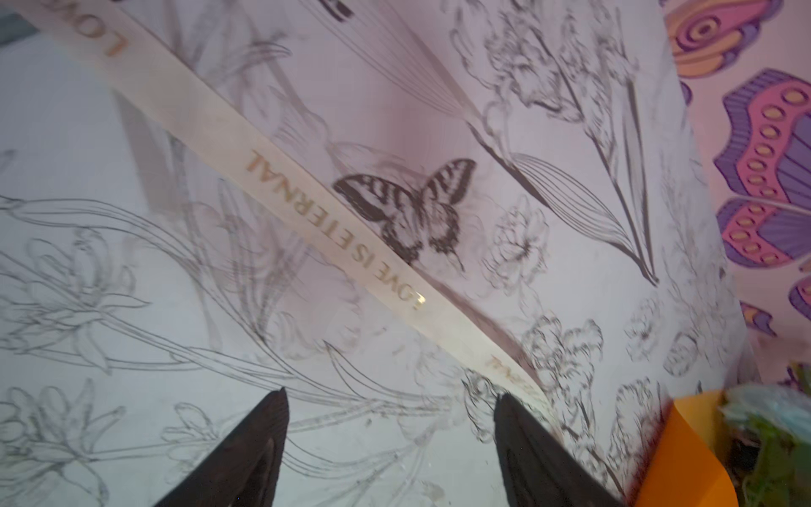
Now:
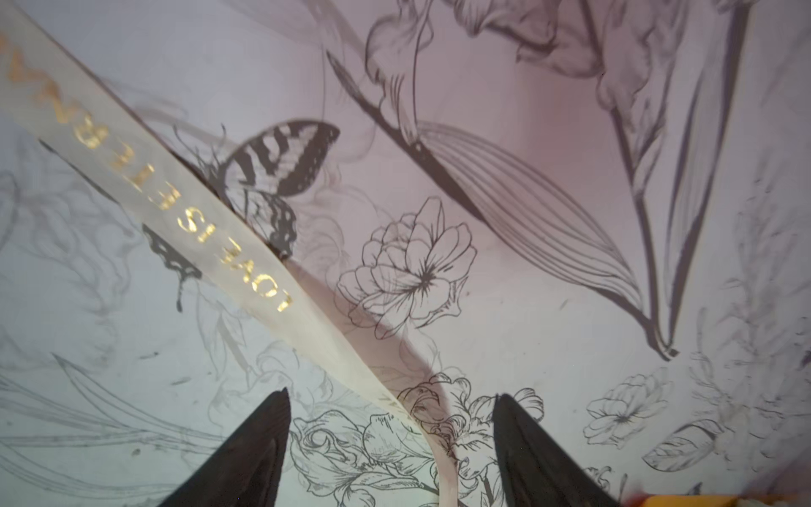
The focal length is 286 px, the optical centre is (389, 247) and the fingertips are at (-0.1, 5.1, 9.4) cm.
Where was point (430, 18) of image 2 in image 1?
[509, 101]
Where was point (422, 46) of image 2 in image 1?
[507, 115]
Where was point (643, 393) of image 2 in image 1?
[650, 312]
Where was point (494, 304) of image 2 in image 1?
[562, 260]
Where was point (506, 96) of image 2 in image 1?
[546, 135]
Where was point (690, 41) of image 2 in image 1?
[614, 100]
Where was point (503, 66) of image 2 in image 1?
[543, 121]
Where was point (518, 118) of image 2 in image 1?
[554, 146]
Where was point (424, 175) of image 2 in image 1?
[517, 183]
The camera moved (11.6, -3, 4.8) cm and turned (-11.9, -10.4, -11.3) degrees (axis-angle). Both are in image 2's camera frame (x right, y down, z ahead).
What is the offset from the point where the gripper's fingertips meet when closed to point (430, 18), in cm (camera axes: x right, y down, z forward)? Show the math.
Same point in image 1: (509, 101)
Lens distortion: small
Corrected for the turn = (509, 101) rotated by (11.9, 10.4, 11.3) degrees = (642, 33)
Disparity in x = 642 - 430 = 212 px
Pixels from centre = 642 - 389 = 253 px
Depth = (focal length × move right - pixels from centre × move ahead) / disparity = (286 × 11.6 - 253 × 4.8) / 212 = (3317.6 - 1214.4) / 212 = 2103.2 / 212 = 9.9 cm
Right of the camera ≈ 1.5 cm
Down from the camera ≈ -7.5 cm
Offset = (right, down, depth) - fingertips = (1.5, -7.5, 9.9) - (-0.1, 5.1, 9.4) = (1.6, -12.6, 0.5) cm
Between the fingers? no
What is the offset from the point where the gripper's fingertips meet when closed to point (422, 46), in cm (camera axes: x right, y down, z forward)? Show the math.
Same point in image 1: (507, 115)
Lens distortion: small
Corrected for the turn = (507, 115) rotated by (11.9, 10.4, 11.3) degrees = (633, 52)
Disparity in x = 633 - 422 = 211 px
Pixels from centre = 633 - 389 = 244 px
Depth = (focal length × move right - pixels from centre × move ahead) / disparity = (286 × 11.6 - 244 × 4.8) / 211 = (3317.6 - 1171.2) / 211 = 2146.4 / 211 = 10.2 cm
Right of the camera ≈ 1.2 cm
Down from the camera ≈ -6.8 cm
Offset = (right, down, depth) - fingertips = (1.2, -6.8, 10.2) - (-0.1, 5.1, 9.4) = (1.3, -11.9, 0.8) cm
Between the fingers? no
